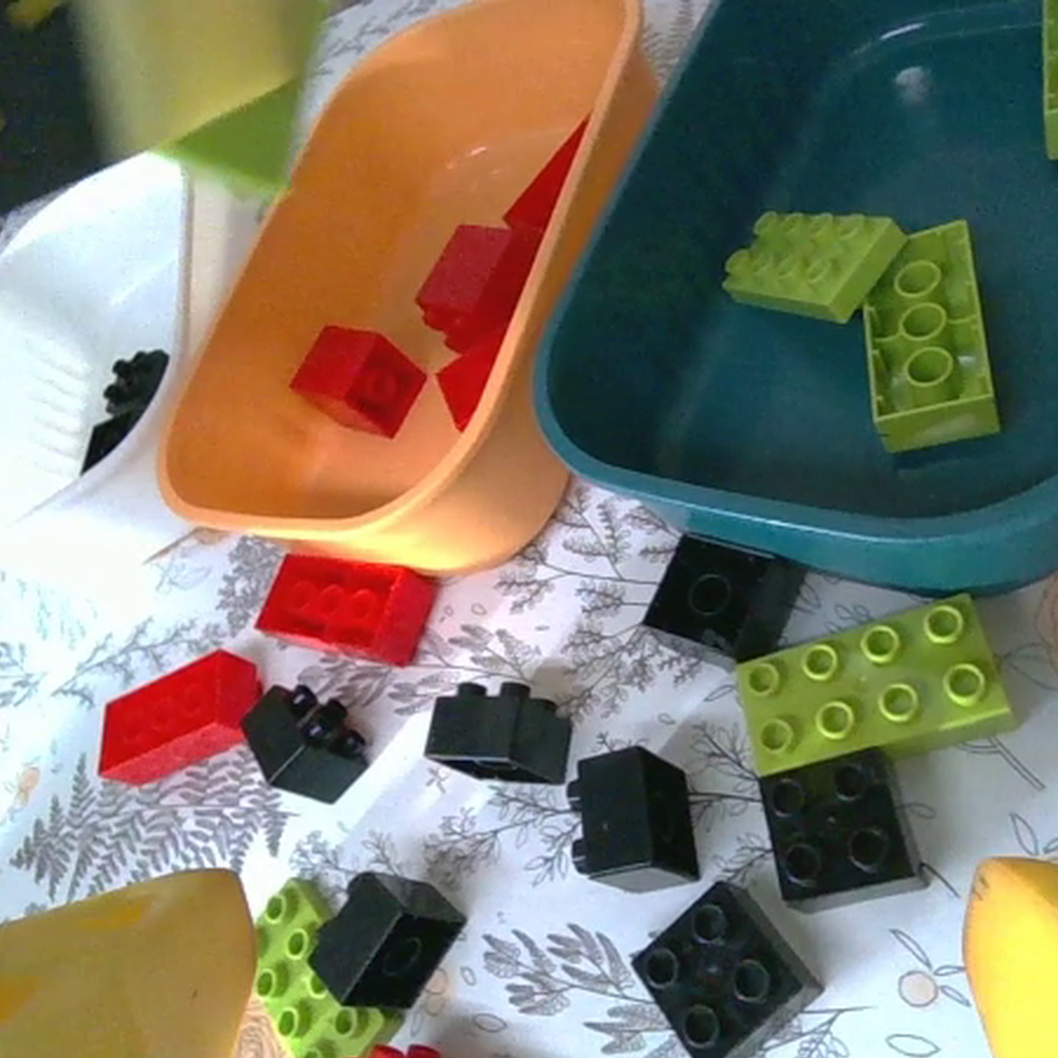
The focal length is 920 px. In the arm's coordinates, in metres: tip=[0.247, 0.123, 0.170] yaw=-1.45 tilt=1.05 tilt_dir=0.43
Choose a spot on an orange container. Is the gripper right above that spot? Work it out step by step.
Orange container: at (430, 141)
Spot straight below the gripper: (919, 1008)
Offset right in the image ≈ -0.147 m
Offset up in the image ≈ 0.373 m
Image right, in the arm's axes = (cos(yaw), sin(yaw)) = (cos(-1.45), sin(-1.45)) = (0.121, -0.993)
Image up, in the arm's axes = (-sin(yaw), cos(yaw)) = (0.993, 0.121)
Move = offset right × image right + offset up × image up = -0.147 × (0.121, -0.993) + 0.373 × (0.993, 0.121) = (0.353, 0.191) m
Target = tip + move = (0.247, 0.123) + (0.353, 0.191) = (0.600, 0.314) m
Length of the move = √(0.353² + 0.191²) = 0.401 m
Lined up (within 0.02 m)? 0.401 ≥ 0.02, so no
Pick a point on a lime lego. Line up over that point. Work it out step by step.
Lime lego: at (873, 681)
Spot straight below the gripper: (919, 1008)
Offset right in the image ≈ 0.007 m (measured in the arm's xy plane; from this camera angle, the point appears left of the landing spot)
Offset up in the image ≈ 0.074 m
Image right, in the arm's axes = (cos(yaw), sin(yaw)) = (cos(-1.45), sin(-1.45)) = (0.121, -0.993)
Image up, in the arm's axes = (-sin(yaw), cos(yaw)) = (0.993, 0.121)
Move = offset right × image right + offset up × image up = 0.007 × (0.121, -0.993) + 0.074 × (0.993, 0.121) = (0.074, 0.002) m
Target = tip + move = (0.247, 0.123) + (0.074, 0.002) = (0.321, 0.125) m
Length of the move = √(0.074² + 0.002²) = 0.074 m
Lined up before moving (within 0.02 m)? 0.074 ≥ 0.02, so no
